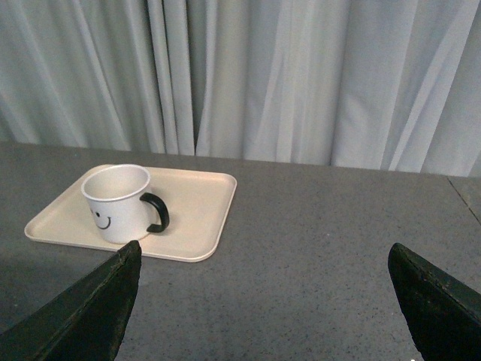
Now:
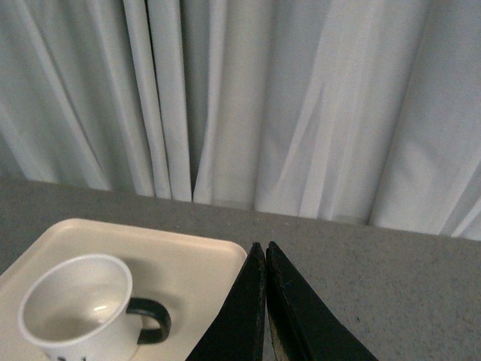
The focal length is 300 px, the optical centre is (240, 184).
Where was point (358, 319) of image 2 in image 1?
[312, 212]
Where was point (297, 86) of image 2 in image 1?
[266, 56]
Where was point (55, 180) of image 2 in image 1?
[86, 146]
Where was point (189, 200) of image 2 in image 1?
[192, 154]
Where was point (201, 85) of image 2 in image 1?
[201, 61]
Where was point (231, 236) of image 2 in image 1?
[224, 172]
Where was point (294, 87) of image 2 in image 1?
[264, 57]
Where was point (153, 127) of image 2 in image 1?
[166, 94]
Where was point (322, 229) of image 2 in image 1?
[293, 168]
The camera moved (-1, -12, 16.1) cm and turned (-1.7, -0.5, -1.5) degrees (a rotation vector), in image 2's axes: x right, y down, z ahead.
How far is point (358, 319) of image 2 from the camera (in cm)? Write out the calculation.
In image 1: (312, 212)
Lens distortion: small
Corrected for the turn = (312, 212) rotated by (1.7, 0.5, 1.5) degrees = (314, 205)
Disparity in y = 205 − 319 = -114 px
Pixels from centre = 205 − 184 = 21 px
Depth = (focal length × move down − pixels from centre × move ahead) ÷ disparity = (300 × (-12) − 21 × 16.1) ÷ (-114) = (-3600 − 338.1) ÷ (-114) = -3938.1 ÷ (-114) = 34.5 cm
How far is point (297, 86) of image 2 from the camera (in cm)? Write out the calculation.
In image 1: (266, 56)
Lens distortion: small
Corrected for the turn = (266, 56) rotated by (1.7, 0.5, 1.5) degrees = (273, 46)
Disparity in y = 46 − 86 = -40 px
Pixels from centre = 46 − 184 = -138 px
Depth = (focal length × move down − pixels from centre × move ahead) ÷ disparity = (300 × (-12) − (-138) × 16.1) ÷ (-40) = (-3600 − (-2221.8)) ÷ (-40) = -1378.2 ÷ (-40) = 34.5 cm
